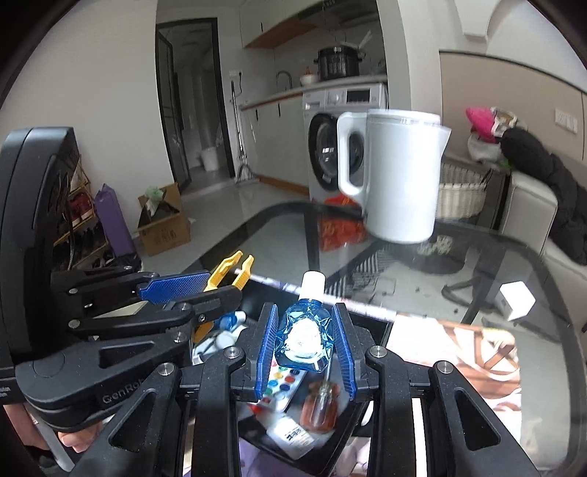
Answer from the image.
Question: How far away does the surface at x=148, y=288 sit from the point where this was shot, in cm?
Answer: Depth: 12.2 cm.

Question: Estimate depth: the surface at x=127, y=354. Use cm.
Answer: Somewhere near 6.4 cm.

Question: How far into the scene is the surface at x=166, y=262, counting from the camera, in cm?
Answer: I'd say 117.6 cm.

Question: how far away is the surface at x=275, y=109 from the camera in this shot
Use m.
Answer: Depth: 1.594 m.

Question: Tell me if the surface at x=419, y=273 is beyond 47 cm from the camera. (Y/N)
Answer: N

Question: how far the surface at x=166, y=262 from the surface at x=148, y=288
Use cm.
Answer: Just about 127.8 cm.

